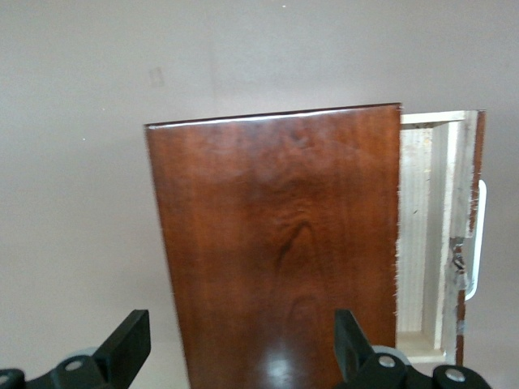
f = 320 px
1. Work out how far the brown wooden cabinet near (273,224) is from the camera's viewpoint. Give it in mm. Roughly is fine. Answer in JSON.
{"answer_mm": 337}
